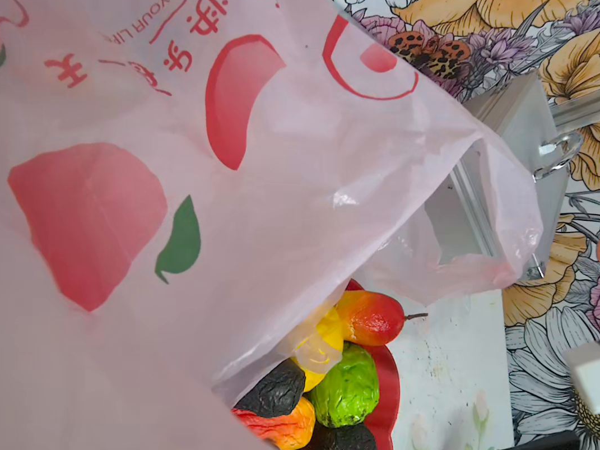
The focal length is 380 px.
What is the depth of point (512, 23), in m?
0.549
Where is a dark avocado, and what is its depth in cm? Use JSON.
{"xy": [271, 400], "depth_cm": 24.6}
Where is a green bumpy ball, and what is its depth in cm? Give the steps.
Pixel: (343, 398)
Edges: (322, 423), (372, 359)
Size in pixels = √((372 - 322)² + (423 - 359)²) = 81 px
Actual size ≈ 6.8 cm
Depth = focal length · actual size / size in pixels = 380 · 6.8 / 81 = 31.9 cm
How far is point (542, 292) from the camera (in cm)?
75.9
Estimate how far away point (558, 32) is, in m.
0.569
